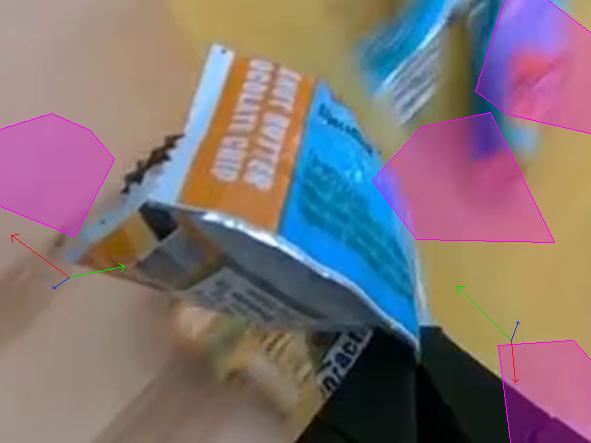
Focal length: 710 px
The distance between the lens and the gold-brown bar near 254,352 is 0.195 meters.
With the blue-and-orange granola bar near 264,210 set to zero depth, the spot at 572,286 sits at 0.199 meters.
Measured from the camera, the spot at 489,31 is 0.247 meters away.
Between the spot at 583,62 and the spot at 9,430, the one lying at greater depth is the spot at 583,62.
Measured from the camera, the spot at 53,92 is 0.185 meters away.
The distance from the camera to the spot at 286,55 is 0.219 meters.
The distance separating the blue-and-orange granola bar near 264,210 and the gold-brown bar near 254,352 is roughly 0.117 meters.
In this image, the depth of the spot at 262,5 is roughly 0.216 meters.
